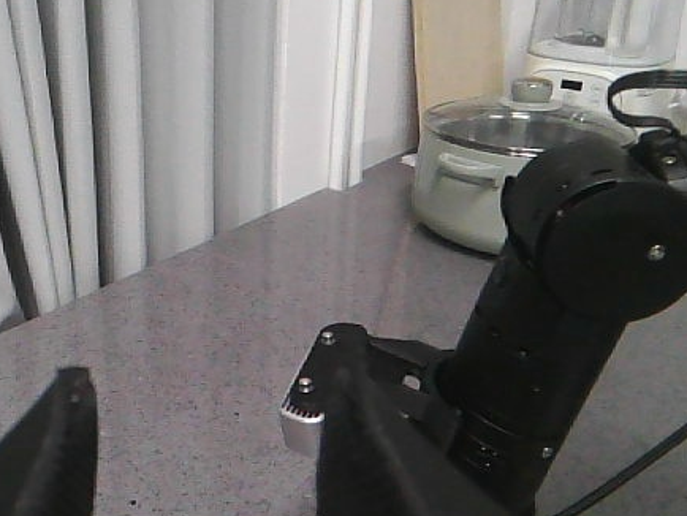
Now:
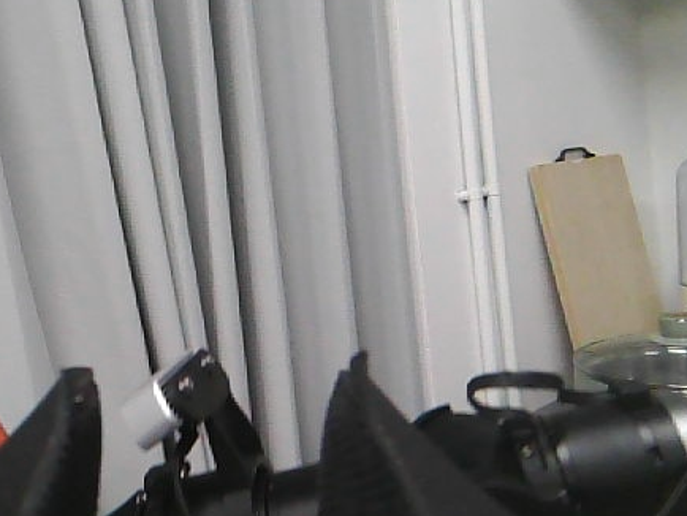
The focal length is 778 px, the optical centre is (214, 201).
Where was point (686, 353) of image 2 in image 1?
[528, 118]
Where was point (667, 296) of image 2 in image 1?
[511, 64]
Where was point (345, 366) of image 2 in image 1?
[199, 112]
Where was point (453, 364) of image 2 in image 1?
[305, 118]
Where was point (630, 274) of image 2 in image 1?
[482, 40]
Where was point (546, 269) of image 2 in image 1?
[407, 28]
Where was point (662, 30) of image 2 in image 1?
out of view
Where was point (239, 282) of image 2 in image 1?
[89, 8]
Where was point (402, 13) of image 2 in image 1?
out of view
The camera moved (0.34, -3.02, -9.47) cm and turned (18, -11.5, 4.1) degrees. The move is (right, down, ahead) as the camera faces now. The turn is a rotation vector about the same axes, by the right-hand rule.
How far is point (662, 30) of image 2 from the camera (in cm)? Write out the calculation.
Match in image 1: out of view, so can't triangulate
Estimated depth ≈ 142.4 cm
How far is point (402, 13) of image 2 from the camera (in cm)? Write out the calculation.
Match in image 1: out of view, so can't triangulate
Estimated depth ≈ 108.5 cm
